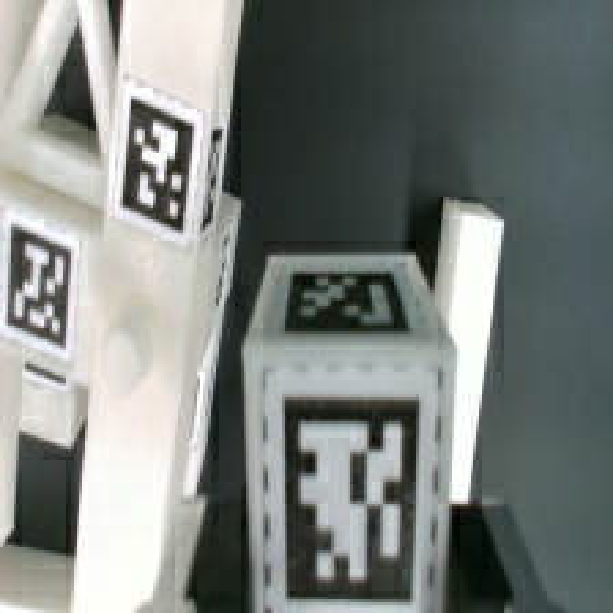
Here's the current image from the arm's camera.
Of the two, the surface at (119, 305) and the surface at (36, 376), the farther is the surface at (36, 376).
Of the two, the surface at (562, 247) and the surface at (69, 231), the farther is the surface at (562, 247).
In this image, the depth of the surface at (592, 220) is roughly 24 cm.
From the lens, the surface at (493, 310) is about 25 cm away.
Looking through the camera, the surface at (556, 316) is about 25 cm away.
